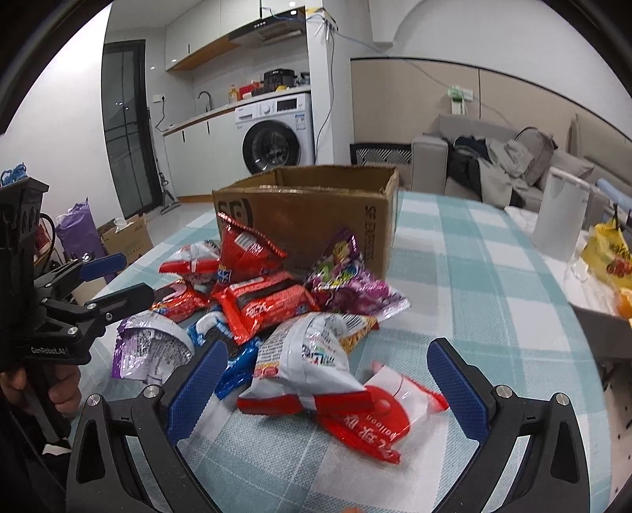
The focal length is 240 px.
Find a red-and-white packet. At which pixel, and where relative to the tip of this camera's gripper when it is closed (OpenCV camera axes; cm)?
(375, 418), offset (2.7, 4.7, -1.0)

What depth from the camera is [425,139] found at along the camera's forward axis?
1.189 metres

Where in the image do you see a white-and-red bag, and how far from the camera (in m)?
[308,362], 0.124 m

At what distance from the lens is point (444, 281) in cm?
25.6

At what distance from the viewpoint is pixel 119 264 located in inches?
7.31

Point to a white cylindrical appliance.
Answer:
[560, 213]

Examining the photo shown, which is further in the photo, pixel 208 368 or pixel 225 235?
pixel 225 235

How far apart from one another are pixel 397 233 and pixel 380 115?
1.813 metres

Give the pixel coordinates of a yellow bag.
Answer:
(608, 257)

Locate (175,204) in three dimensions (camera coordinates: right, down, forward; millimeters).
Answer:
(-1714, -784, 2275)

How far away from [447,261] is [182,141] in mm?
2640

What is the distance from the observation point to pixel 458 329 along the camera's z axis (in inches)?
7.83

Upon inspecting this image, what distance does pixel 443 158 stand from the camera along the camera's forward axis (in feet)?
3.372

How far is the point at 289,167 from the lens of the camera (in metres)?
0.355

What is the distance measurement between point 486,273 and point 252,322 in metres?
0.278

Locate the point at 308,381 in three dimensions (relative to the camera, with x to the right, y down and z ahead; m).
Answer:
(-0.010, 0.058, 0.121)

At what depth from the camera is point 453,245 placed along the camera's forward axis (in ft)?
1.056

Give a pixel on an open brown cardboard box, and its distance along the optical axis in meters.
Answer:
(316,213), 0.209 meters

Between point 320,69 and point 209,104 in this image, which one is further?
point 209,104

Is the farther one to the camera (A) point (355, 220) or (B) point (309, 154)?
(B) point (309, 154)

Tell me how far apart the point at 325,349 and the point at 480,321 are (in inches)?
6.59

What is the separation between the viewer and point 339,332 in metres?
0.153
